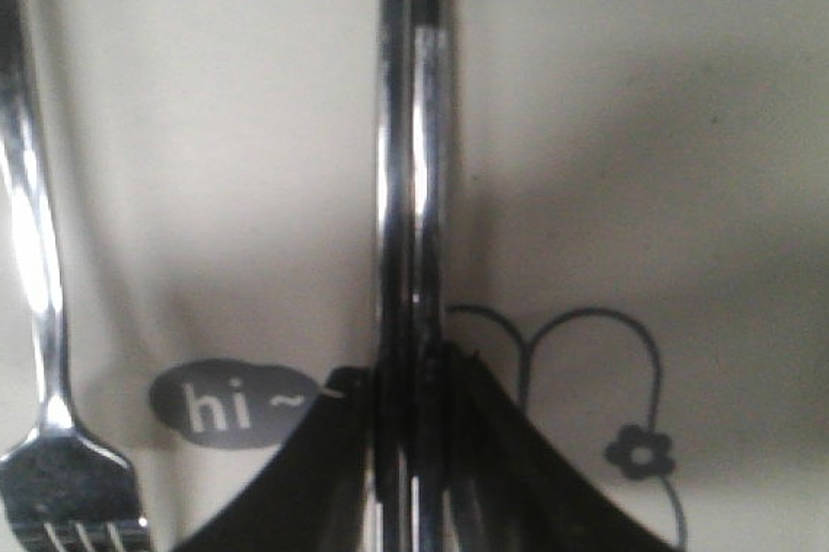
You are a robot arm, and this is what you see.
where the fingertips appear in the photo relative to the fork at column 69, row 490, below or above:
above
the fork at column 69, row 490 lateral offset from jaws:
left: 5.6 centimeters
